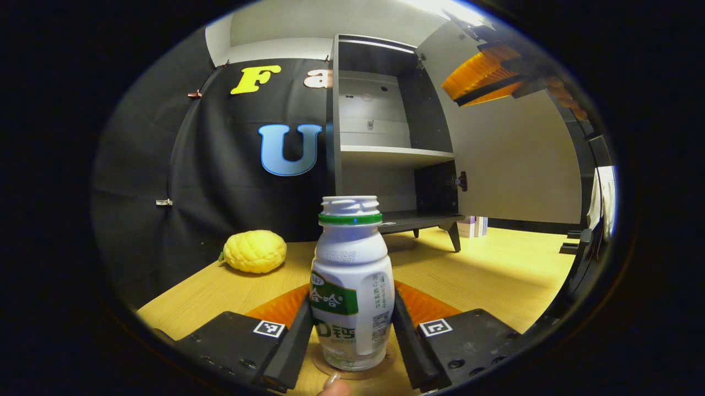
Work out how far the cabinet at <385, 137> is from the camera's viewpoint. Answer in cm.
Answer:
Roughly 70.2 centimeters
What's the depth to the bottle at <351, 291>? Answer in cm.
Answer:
Roughly 8.7 centimeters
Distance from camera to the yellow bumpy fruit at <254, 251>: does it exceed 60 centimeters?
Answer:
No
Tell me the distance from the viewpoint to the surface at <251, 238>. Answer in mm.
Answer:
Roughly 402 millimeters
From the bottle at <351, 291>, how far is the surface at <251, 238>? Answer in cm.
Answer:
Roughly 41.4 centimeters
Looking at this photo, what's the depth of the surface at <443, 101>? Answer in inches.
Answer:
Roughly 17.2 inches
